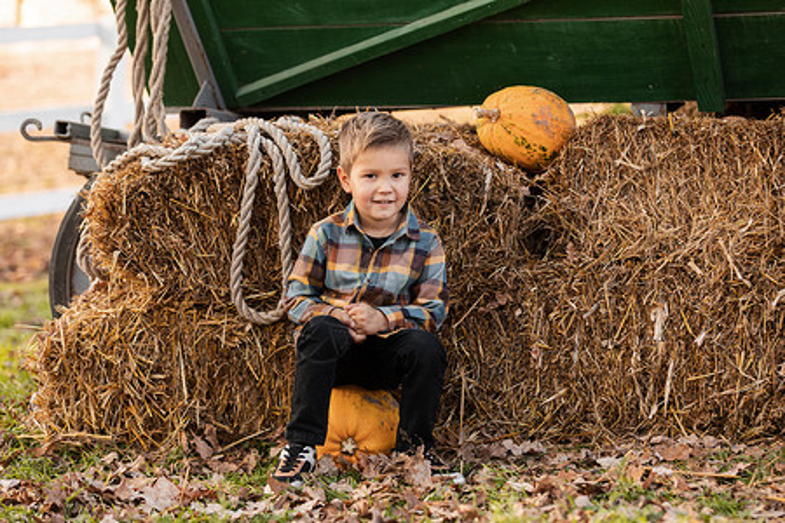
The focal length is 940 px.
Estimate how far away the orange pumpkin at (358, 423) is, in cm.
360.0
